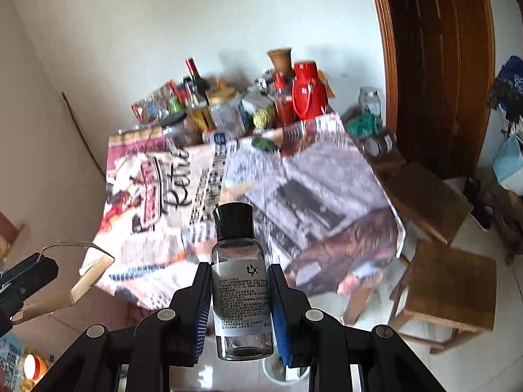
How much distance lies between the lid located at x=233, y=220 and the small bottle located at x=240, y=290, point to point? Going straight from the lid located at x=233, y=220 to the small bottle located at x=240, y=290 covers 3.5 cm.
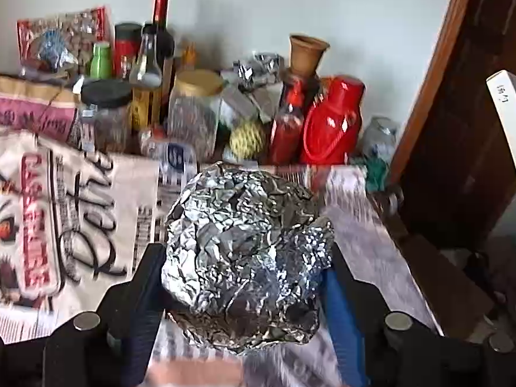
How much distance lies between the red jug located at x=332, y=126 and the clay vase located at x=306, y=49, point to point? Going straight from the red jug located at x=332, y=126 to the clay vase located at x=306, y=49 covers 16.0 cm.
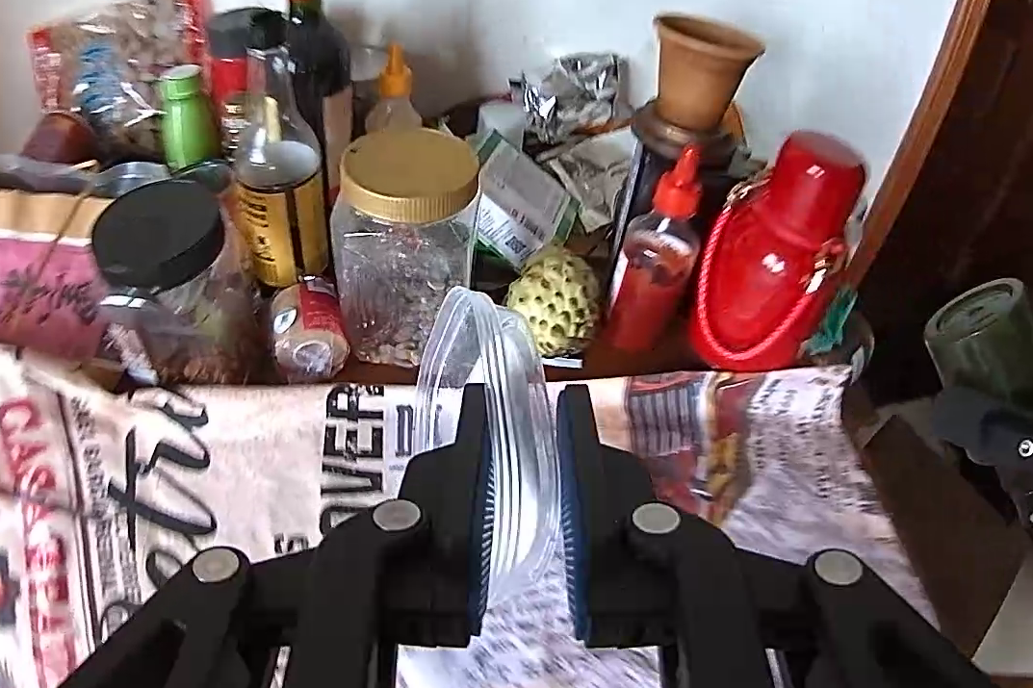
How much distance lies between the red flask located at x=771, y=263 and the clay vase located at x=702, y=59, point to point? Going straight from the red flask located at x=771, y=263 to the clay vase located at x=702, y=59 covers 14.9 cm.
